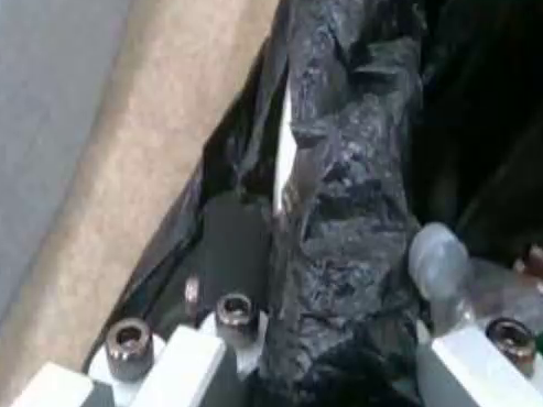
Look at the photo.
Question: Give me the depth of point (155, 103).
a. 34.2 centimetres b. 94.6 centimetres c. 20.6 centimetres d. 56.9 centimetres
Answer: d

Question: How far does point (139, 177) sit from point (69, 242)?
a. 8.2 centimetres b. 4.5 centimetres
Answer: a

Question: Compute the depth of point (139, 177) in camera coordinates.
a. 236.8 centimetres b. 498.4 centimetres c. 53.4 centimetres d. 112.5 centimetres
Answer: c

